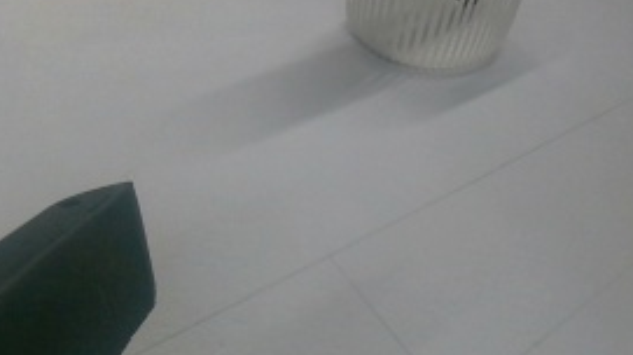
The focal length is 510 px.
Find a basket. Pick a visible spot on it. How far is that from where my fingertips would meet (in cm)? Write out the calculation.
Where the fingertips would meet: pixel (391, 225), depth ≈ 10.8 cm
Basket: pixel (435, 15), depth ≈ 31.5 cm
Forward = object depth − fingertip depth = 31.5 − 10.8 = 20.7 cm
Right of the fingertips ≈ 3.7 cm
Down from the fingertips ≈ -14.1 cm
Straight-line distance = √(forward² + right² + down²) = √(20.7² + 3.7² + (-14.1)²) = 25.3 cm
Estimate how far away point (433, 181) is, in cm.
29.3
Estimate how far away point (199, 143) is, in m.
0.278
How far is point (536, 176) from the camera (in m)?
0.311
